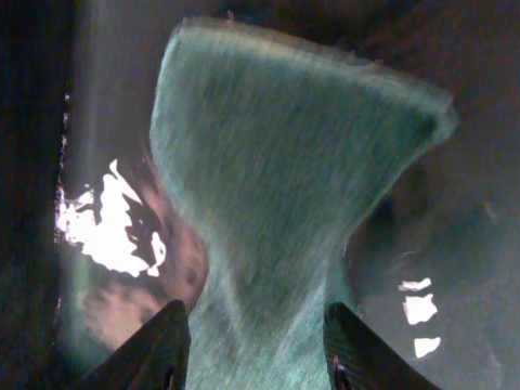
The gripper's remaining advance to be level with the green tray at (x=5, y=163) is 1.9cm.
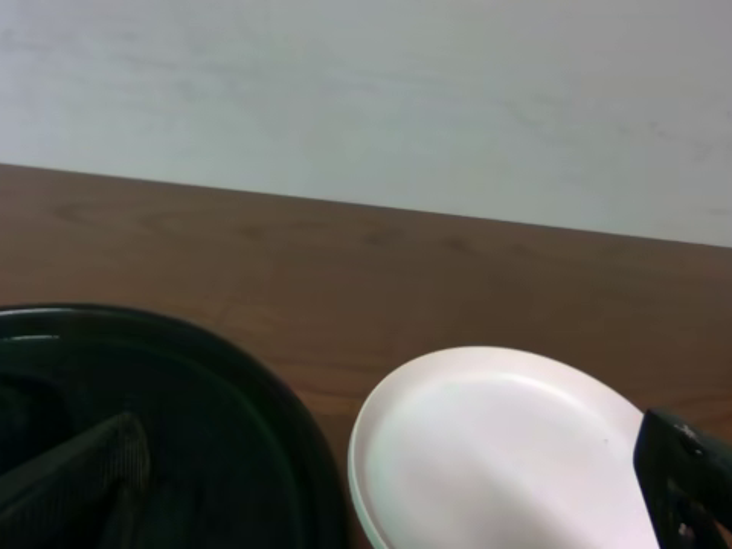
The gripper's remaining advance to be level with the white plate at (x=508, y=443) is 16.6cm.
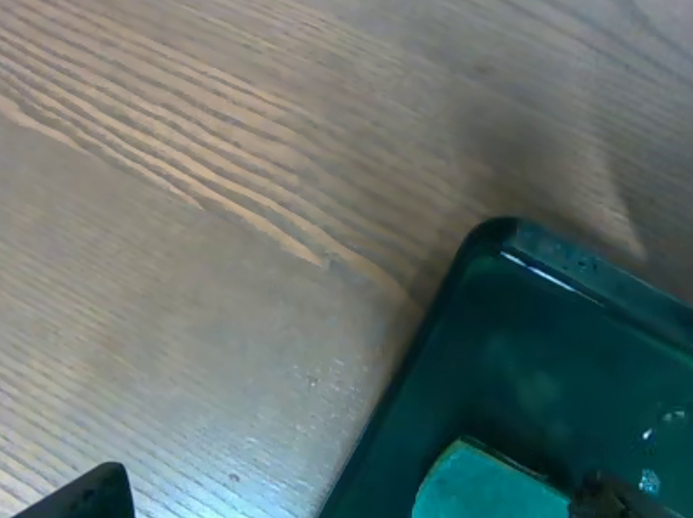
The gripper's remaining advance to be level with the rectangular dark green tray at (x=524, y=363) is 18.2cm.
